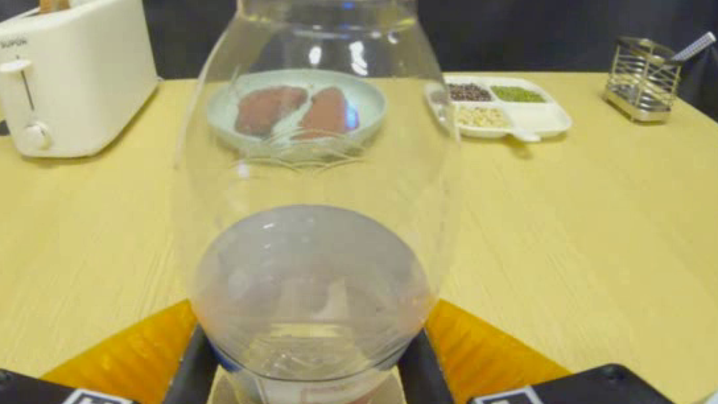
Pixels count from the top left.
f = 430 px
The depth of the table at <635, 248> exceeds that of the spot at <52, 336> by 10 cm.
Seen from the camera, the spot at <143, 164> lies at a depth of 38 cm.
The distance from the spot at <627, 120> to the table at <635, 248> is 30 cm.
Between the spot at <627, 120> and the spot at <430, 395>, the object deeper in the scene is the spot at <627, 120>.
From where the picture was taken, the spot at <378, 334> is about 10 cm away.
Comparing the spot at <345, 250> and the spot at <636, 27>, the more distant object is the spot at <636, 27>.
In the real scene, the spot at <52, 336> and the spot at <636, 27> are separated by 105 cm, point to point.
